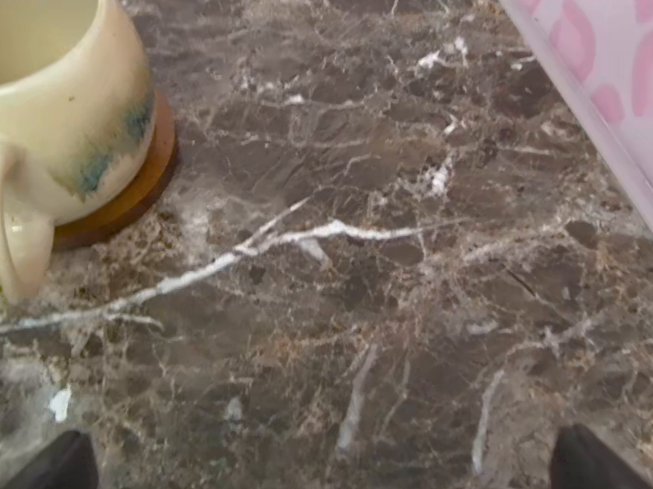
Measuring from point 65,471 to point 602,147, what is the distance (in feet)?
1.014

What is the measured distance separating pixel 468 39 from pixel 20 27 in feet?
0.879

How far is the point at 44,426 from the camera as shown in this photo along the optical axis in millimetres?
204

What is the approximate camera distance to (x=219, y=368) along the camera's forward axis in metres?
0.220

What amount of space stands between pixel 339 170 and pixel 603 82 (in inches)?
9.64

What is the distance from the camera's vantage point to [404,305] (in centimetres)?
24.1

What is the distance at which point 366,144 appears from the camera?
0.926ft

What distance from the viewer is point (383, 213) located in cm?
26.3

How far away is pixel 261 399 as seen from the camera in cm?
21.6

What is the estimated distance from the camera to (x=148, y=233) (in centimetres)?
24.4

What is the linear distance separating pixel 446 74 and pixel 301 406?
0.211m

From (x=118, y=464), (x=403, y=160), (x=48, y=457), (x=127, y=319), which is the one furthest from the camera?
(x=403, y=160)

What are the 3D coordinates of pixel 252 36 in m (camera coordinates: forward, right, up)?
(0.316, -0.049, 0.129)

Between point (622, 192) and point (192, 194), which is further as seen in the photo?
point (622, 192)

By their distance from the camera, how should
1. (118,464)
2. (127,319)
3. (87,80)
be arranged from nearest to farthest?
1. (87,80)
2. (118,464)
3. (127,319)

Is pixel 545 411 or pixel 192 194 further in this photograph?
pixel 192 194

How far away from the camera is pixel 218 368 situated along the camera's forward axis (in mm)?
220

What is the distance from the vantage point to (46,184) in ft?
0.597

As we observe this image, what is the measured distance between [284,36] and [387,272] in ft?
0.548

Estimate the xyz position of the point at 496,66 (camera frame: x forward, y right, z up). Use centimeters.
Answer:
(32.3, 11.3, 11.1)

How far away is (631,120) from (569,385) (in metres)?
0.225

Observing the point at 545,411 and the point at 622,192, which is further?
the point at 622,192

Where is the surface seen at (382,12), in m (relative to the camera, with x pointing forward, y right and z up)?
(0.339, 0.040, 0.155)
